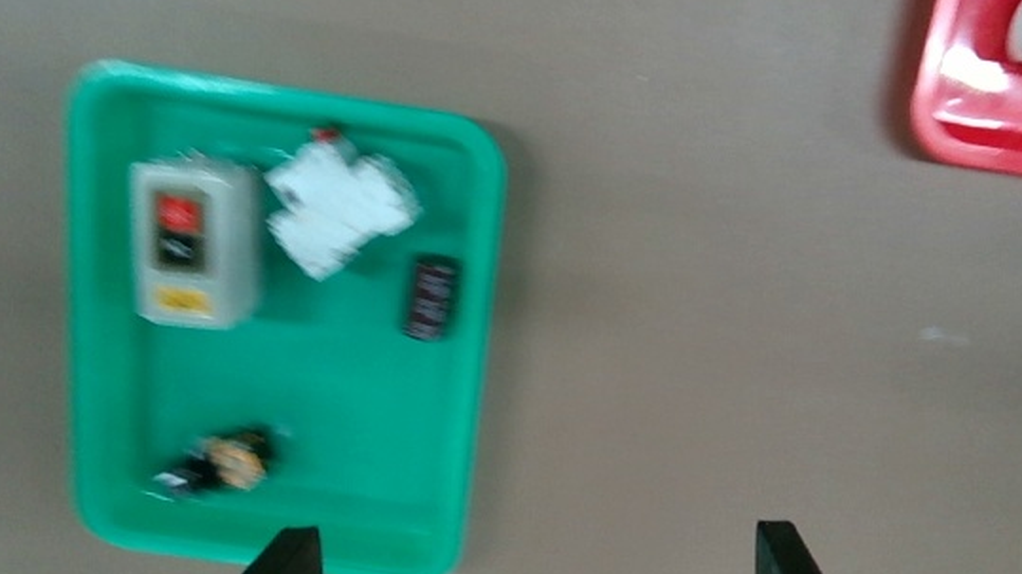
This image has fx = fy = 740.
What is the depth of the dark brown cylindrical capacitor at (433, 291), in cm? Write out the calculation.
Physical size ≈ 5.3 cm
Endpoints: (426, 339), (439, 256)
Size in pixels = √((439 − 426)² + (339 − 256)²) = 84 px
Distance = focal length × physical size / size in pixels = 740 × 5.3 / 84 = 46.7 cm
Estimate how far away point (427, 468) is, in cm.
52.1
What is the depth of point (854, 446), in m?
0.52
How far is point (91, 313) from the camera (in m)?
0.47
